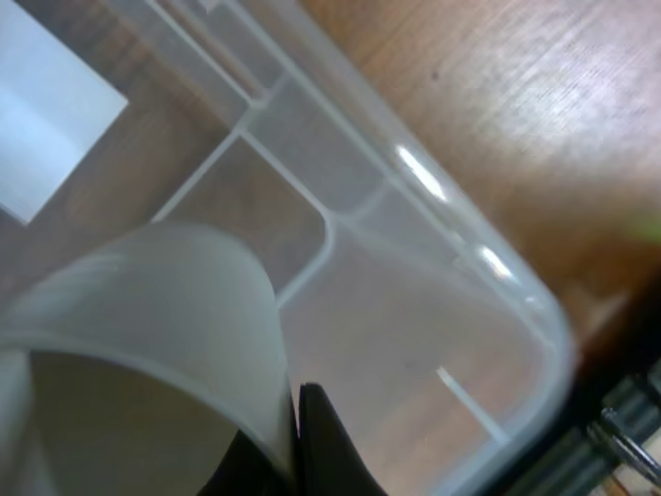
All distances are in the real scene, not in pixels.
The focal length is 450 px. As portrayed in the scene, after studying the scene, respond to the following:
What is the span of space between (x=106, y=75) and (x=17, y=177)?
0.196 ft

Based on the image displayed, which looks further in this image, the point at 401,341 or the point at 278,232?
the point at 401,341

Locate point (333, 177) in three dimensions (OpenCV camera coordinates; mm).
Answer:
(1, -35, 225)

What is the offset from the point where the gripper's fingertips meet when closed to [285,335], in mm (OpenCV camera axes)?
(-16, 14, 148)

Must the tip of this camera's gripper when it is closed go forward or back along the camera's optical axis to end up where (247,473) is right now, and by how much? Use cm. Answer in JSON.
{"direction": "back", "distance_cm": 3.6}

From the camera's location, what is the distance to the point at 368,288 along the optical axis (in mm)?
248

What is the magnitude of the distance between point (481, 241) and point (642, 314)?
0.136 meters

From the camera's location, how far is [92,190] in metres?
0.196

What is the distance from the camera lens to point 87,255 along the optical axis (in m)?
0.202

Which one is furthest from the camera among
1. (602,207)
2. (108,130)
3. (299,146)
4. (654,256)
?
(654,256)

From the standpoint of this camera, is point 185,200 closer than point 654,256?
Yes

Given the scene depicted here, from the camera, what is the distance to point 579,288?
0.286 m

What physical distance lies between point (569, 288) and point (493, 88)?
13.3 cm

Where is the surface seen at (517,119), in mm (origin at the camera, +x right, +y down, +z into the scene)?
(98, -68, 243)

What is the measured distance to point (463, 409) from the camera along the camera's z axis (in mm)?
291

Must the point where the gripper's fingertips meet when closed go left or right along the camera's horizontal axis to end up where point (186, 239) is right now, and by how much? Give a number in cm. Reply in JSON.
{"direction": "left", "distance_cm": 6.0}

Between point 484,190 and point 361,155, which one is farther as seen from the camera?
point 484,190

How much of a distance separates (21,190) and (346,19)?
0.166 m

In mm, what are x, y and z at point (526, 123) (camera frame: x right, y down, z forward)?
(103, -66, 245)

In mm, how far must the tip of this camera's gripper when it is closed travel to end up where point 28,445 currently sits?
83

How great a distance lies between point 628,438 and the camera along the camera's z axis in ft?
0.981

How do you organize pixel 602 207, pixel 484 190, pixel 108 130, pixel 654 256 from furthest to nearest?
pixel 654 256 → pixel 602 207 → pixel 484 190 → pixel 108 130

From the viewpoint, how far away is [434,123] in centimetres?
23.1

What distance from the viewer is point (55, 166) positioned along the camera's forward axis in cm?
18.8

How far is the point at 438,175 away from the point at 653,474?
0.243 m

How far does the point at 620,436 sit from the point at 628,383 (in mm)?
34

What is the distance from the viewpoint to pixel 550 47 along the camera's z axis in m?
0.236
